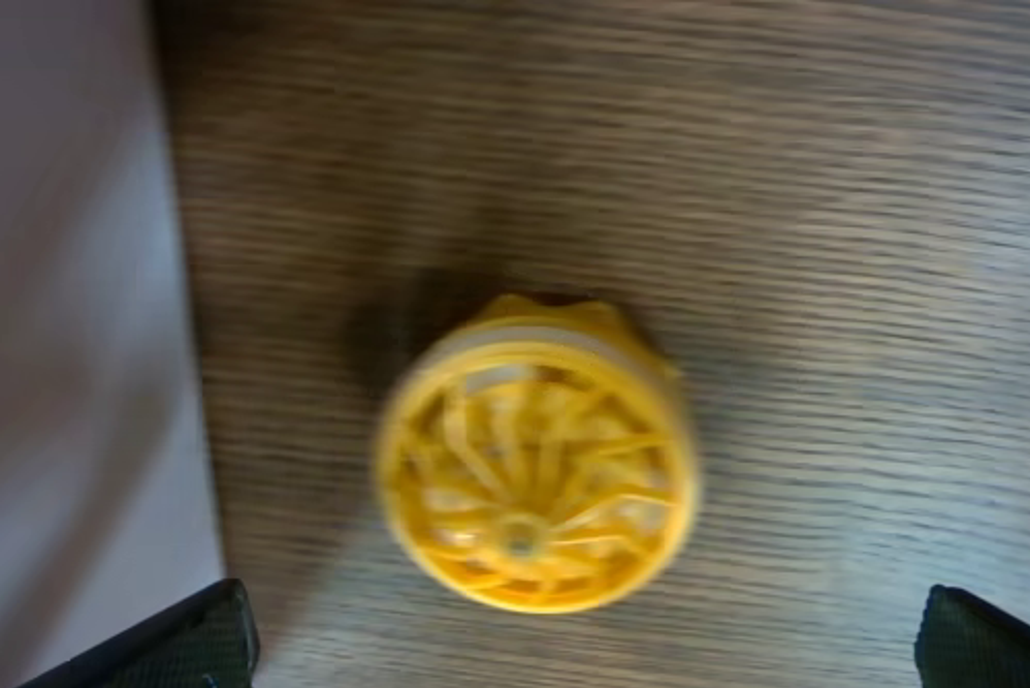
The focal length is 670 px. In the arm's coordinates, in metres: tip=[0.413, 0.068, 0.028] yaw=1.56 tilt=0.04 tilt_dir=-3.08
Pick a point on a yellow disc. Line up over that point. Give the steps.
Yellow disc: at (537, 461)
Spot straight below the gripper: (592, 549)
Error right in the picture: about -0.008 m
Error up in the picture: about 0.016 m
Picture right, in the arm's axes = (cos(yaw), sin(yaw)) = (cos(1.56), sin(1.56)) = (0.011, 1.000)
Picture up, in the arm's axes = (-sin(yaw), cos(yaw)) = (-1.000, 0.011)
Move = error right * picture right + error up * picture up = -0.008 * (0.011, 1.000) + 0.016 * (-1.000, 0.011) = (-0.016, -0.008) m
Target = tip + move = (0.413, 0.068) + (-0.016, -0.008) = (0.397, 0.060) m
Distance to move = sqrt((-0.016)^2 + (-0.008)^2) = 0.018 m
Lined up already (within 0.02 m)? 0.018 < 0.02, so yes
